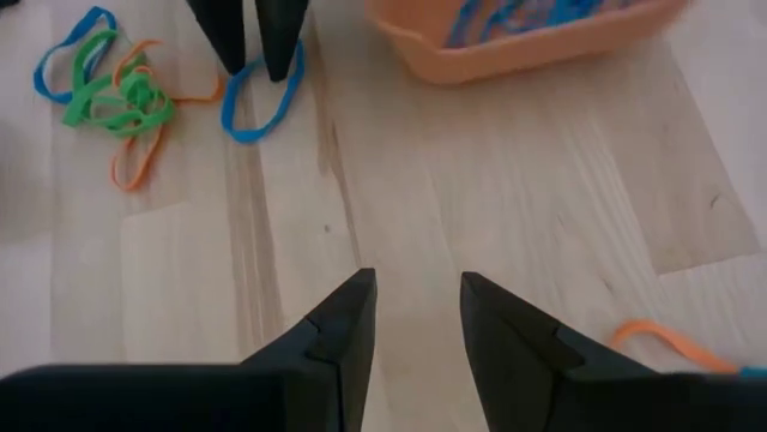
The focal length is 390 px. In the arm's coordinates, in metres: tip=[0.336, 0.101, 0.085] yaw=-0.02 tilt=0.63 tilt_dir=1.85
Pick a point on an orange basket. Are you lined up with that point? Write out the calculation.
Orange basket: at (414, 22)
Spot straight below the gripper: (442, 297)
Error right in the image ≈ -0.011 m
Error up in the image ≈ 0.158 m
Image right, in the arm's axes = (cos(yaw), sin(yaw)) = (cos(-0.02), sin(-0.02)) = (1.000, -0.020)
Image up, in the arm's axes = (-sin(yaw), cos(yaw)) = (0.020, 1.000)
Move = error right × image right + error up × image up = -0.011 × (1.000, -0.020) + 0.158 × (0.020, 1.000) = (-0.008, 0.158) m
New position = tip + move = (0.336, 0.101) + (-0.008, 0.158) = (0.328, 0.259) m
Distance to move = √((-0.008)² + 0.158²) = 0.158 m
Lined up (within 0.02 m)? 0.158 ≥ 0.02, so no
